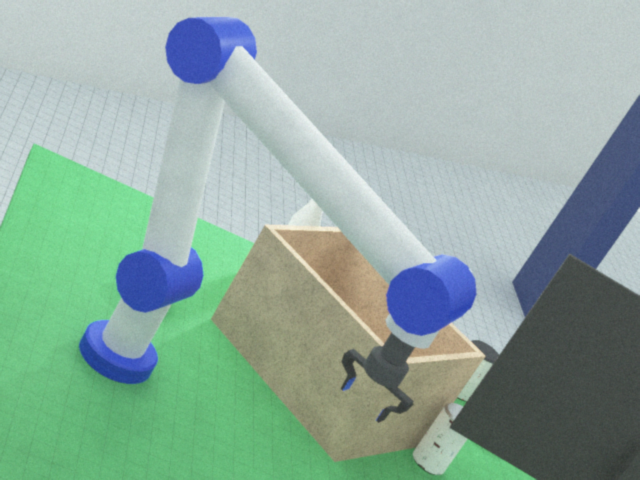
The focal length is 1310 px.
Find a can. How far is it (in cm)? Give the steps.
Location: (440, 442)
Edge pixels: (429, 428), (459, 449)
Size in pixels = sqrt((459 - 429)^2 + (449 - 428)^2) = 37 px
Physical size ≈ 6.5 cm
Depth = focal length * physical size / size in pixels = 1310 * 6.5 / 37 = 230.1 cm
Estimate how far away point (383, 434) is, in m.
2.278
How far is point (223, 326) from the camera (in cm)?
240.0
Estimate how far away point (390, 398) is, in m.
2.203
